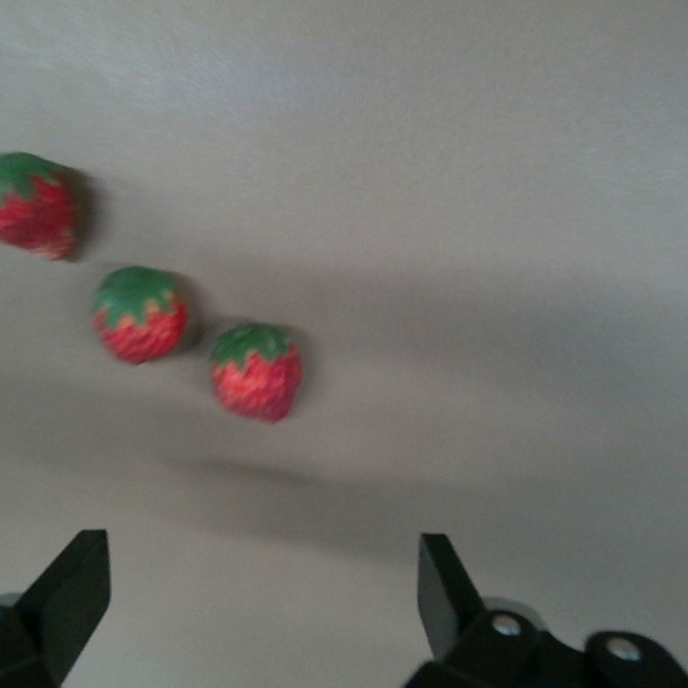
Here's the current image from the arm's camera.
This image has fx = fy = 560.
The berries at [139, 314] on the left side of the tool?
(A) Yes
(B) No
(A) Yes
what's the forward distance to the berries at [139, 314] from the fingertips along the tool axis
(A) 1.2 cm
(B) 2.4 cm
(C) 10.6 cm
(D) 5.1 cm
(B) 2.4 cm
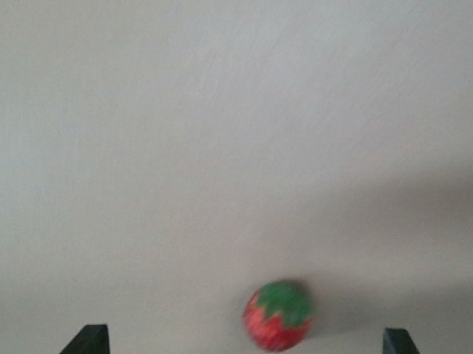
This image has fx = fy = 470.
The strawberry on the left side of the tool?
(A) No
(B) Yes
(A) No
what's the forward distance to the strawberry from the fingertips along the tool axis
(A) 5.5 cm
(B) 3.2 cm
(A) 5.5 cm
